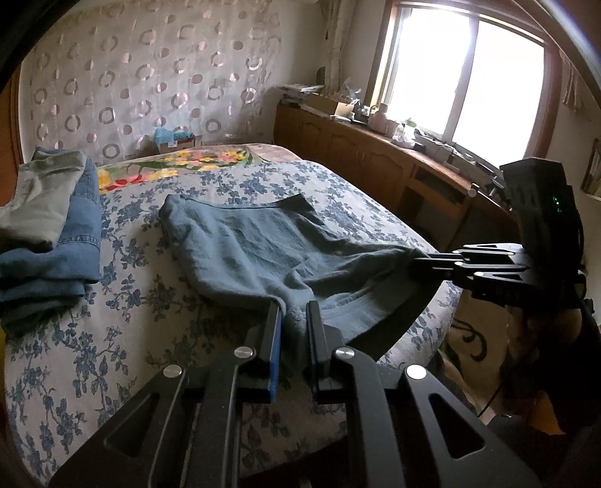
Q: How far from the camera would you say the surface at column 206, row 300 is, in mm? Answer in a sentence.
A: The surface at column 206, row 300 has a depth from the camera of 215 millimeters.
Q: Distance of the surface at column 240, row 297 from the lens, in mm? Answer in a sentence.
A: The surface at column 240, row 297 lies at roughly 169 millimeters from the camera.
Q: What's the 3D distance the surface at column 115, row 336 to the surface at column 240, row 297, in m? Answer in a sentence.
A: A straight line from the surface at column 115, row 336 to the surface at column 240, row 297 would be 0.134 meters long.
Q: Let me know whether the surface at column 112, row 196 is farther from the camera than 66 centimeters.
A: No.
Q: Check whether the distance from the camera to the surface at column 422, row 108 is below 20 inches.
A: No.
